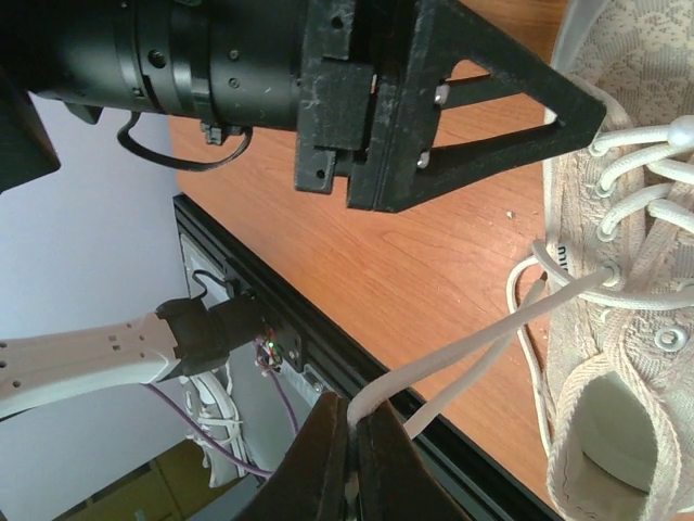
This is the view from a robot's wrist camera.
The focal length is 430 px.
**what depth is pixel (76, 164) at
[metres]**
0.624

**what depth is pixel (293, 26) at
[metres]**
0.139

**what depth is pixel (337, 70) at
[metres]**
0.122

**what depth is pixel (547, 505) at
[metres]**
0.299

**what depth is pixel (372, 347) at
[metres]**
0.398

